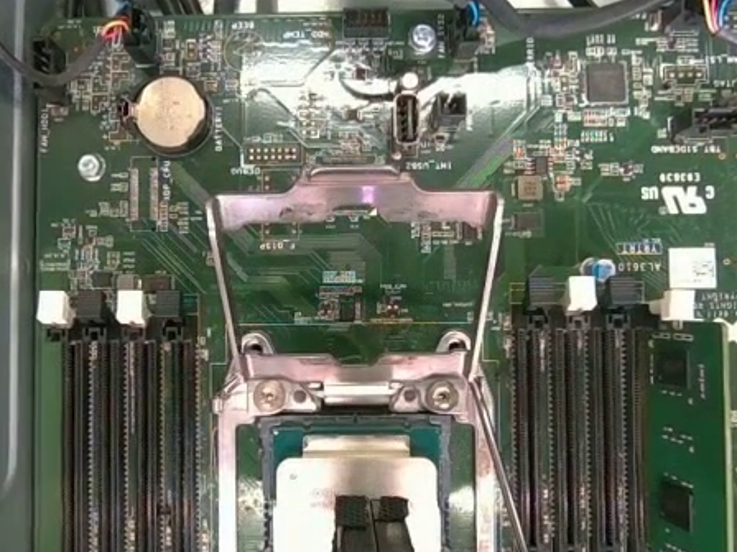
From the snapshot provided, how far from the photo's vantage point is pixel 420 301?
182 mm

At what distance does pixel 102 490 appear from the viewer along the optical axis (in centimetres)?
17.5

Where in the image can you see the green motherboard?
(602,166)

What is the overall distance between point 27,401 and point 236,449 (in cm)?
5.9

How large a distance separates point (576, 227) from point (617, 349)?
35mm

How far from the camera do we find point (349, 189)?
0.181 m

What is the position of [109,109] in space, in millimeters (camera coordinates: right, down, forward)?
(-74, -48, 182)

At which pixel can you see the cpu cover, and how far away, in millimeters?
(356, 207), 182 millimeters

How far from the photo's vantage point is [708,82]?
18.8 cm

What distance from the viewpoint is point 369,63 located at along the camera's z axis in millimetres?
185

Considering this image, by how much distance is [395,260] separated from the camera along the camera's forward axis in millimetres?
183

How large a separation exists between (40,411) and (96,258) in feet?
0.148

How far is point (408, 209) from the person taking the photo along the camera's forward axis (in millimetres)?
182

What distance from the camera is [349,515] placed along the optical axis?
5.93 inches

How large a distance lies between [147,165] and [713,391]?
15.6 centimetres

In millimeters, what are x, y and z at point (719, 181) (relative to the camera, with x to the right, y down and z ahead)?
(98, -27, 186)

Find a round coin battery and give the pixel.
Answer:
[170, 115]
